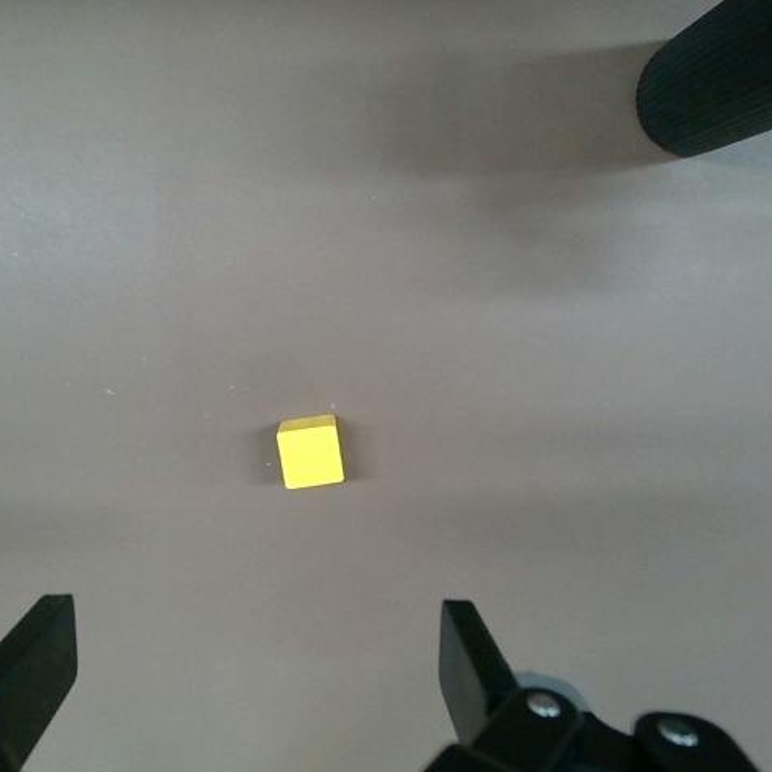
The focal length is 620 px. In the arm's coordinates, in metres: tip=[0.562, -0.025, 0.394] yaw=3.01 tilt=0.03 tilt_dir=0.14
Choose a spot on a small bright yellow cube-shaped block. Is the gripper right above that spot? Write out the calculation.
Small bright yellow cube-shaped block: at (309, 441)
Spot straight below the gripper: (301, 400)
Gap right in the image ~ 0.008 m
Gap up in the image ~ -0.026 m
Image right, in the arm's axes = (cos(yaw), sin(yaw)) = (cos(3.01), sin(3.01)) = (-0.991, 0.131)
Image up, in the arm's axes = (-sin(yaw), cos(yaw)) = (-0.131, -0.991)
Move = gap right * image right + gap up * image up = 0.008 * (-0.991, 0.131) + (-0.026) * (-0.131, -0.991) = (-0.005, 0.027) m
Goal = tip + move = (0.562, -0.025) + (-0.005, 0.027) = (0.557, 0.002) m
Length of the move = sqrt((-0.005)**2 + 0.027**2) = 0.027 m
Lined up (within 0.02 m)? 0.027 >= 0.02, so no
